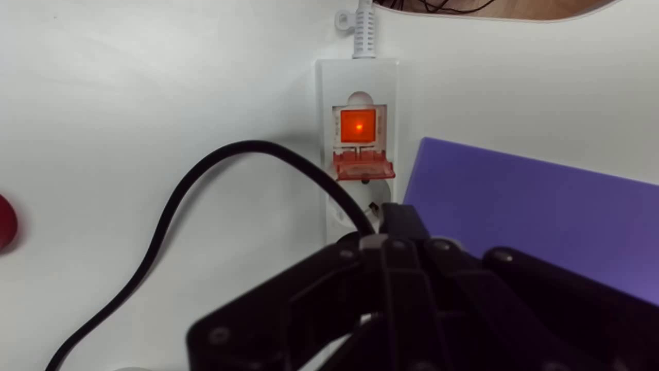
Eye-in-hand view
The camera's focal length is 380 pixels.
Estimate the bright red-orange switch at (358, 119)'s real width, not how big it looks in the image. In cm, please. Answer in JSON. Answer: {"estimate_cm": 2.2}
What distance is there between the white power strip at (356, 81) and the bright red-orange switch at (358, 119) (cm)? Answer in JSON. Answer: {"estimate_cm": 2.3}
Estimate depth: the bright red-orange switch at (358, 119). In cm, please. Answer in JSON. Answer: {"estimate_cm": 23.3}
